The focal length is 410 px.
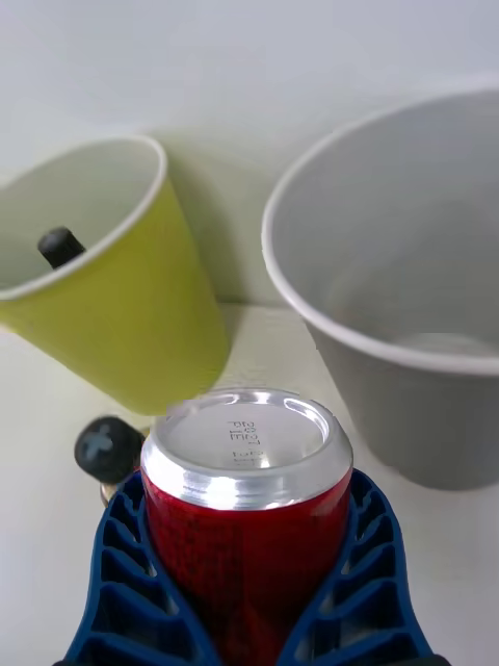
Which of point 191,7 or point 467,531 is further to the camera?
point 467,531

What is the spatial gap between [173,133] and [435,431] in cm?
30.6

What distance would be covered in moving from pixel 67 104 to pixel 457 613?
1.681ft

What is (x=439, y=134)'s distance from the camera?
26.5 centimetres

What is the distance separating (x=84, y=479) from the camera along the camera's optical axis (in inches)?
16.85

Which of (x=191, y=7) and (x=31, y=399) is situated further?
(x=31, y=399)

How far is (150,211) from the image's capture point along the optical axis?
0.301 meters

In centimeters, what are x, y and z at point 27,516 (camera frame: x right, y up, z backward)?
(-23.1, -19.1, -42.2)

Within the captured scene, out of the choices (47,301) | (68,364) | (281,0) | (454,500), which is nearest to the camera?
(281,0)

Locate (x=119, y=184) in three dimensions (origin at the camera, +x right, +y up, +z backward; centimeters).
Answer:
(-13.0, 15.0, -40.9)

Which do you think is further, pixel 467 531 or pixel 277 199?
pixel 467 531

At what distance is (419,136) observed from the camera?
0.268 metres

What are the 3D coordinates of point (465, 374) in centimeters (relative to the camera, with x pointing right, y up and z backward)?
(8.0, -1.5, -15.0)

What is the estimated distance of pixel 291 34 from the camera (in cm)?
25.1

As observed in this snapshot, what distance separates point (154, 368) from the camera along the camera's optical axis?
1.249 ft

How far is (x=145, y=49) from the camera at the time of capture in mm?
294

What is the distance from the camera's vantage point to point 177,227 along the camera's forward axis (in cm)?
34.3

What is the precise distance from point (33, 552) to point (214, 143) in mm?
420

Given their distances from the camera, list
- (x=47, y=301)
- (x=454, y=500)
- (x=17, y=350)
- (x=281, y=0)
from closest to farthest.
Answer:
(x=281, y=0)
(x=47, y=301)
(x=454, y=500)
(x=17, y=350)

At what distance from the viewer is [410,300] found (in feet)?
1.199

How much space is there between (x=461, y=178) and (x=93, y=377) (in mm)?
343

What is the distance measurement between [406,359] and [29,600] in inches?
16.18

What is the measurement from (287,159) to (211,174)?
77 mm
